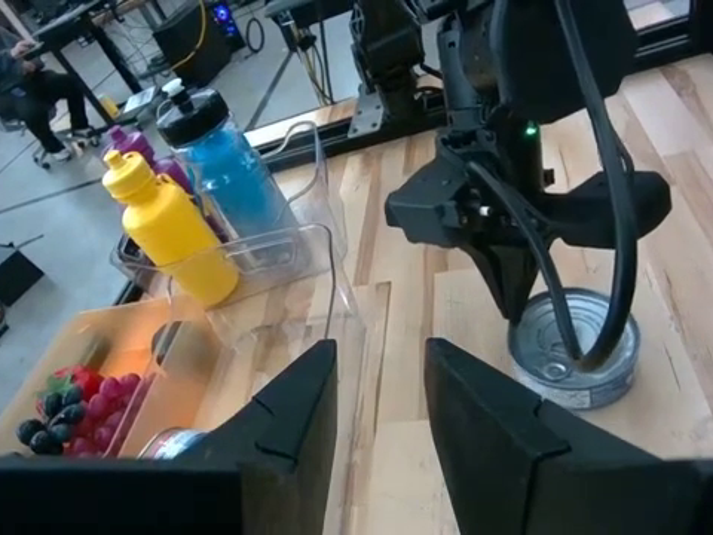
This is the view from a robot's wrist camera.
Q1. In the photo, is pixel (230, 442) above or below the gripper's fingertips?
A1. below

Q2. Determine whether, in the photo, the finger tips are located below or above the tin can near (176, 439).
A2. above

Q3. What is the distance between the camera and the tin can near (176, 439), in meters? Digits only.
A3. 0.339

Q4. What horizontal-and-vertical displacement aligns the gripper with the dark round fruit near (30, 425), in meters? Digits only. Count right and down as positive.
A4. (-0.284, 0.216)

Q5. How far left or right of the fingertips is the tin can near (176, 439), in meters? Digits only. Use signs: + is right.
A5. -0.127

